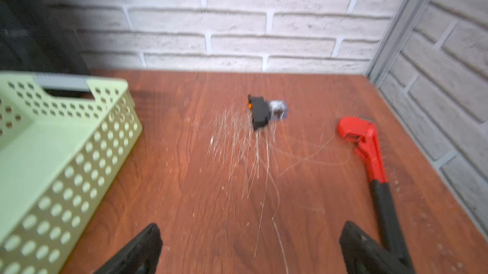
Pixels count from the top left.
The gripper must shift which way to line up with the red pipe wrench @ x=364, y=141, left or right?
Right
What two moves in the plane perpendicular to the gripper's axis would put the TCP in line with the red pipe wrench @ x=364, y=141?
Right by 17.5 cm, down by 5.6 cm
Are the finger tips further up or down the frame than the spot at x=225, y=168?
Down
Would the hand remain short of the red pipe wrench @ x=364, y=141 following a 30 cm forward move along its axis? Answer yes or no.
No
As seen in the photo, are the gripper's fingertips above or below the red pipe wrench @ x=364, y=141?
Below
